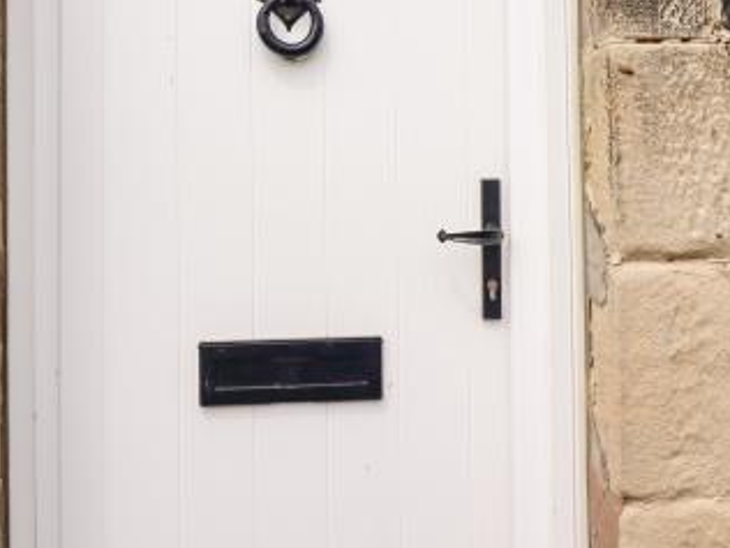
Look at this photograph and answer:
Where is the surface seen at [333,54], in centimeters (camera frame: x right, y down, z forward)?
(-7, -46, 233)

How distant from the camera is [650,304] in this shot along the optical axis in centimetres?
215

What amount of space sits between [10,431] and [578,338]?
1151mm

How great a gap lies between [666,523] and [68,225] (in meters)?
1.30

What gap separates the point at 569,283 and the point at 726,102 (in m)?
0.47

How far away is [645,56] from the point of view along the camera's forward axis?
6.96 ft

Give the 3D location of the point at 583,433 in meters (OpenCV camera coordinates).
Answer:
(0.44, 0.32, 2.35)

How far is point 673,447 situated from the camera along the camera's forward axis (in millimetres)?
2179

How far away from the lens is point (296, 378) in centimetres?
236

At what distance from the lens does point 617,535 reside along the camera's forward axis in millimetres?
2200

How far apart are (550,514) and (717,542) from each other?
33cm

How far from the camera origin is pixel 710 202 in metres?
2.16

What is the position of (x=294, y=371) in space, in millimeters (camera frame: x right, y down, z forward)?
(-147, 197, 2352)

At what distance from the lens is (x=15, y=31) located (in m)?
2.18

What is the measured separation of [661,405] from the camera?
2.17 meters

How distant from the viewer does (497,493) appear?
2.44 m
